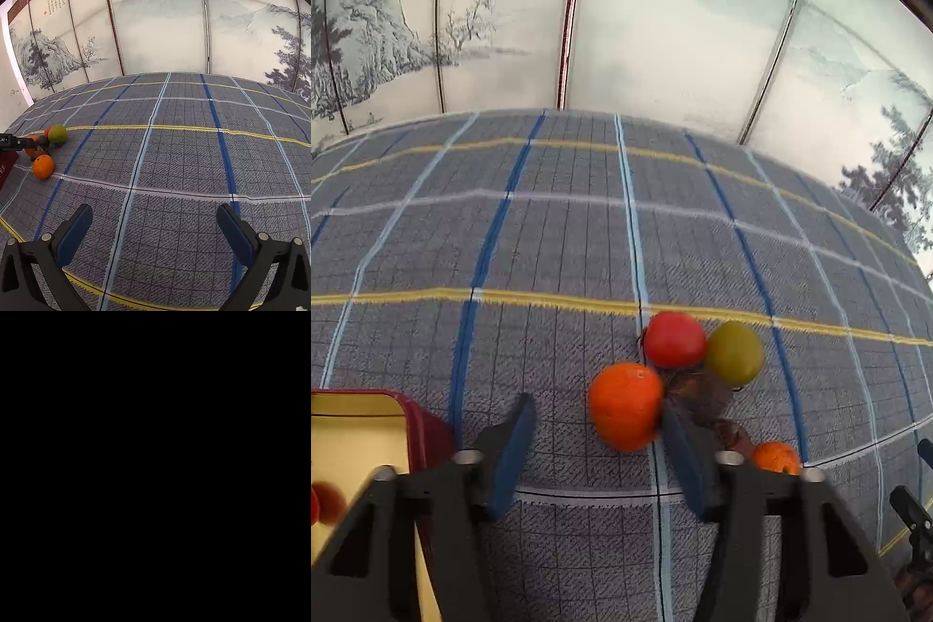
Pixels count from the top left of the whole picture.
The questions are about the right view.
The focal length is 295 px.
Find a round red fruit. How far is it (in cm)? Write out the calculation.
Pixel: (674, 339)
Edges: (641, 340), (706, 340)
Size in the image = 706 - 641 = 65 px
Actual size ≈ 3.4 cm
Distance = focal length × actual size / size in the image = 295 × 3.4 / 65 = 15.4 cm
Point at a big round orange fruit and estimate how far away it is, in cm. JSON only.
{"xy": [625, 407], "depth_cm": 11.5}
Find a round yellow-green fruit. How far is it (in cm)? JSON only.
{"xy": [735, 353], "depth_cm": 13.9}
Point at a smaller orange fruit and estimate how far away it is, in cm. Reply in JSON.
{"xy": [776, 457], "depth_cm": 11.7}
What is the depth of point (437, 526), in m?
0.048
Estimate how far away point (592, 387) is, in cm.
12.7
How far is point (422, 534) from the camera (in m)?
0.068
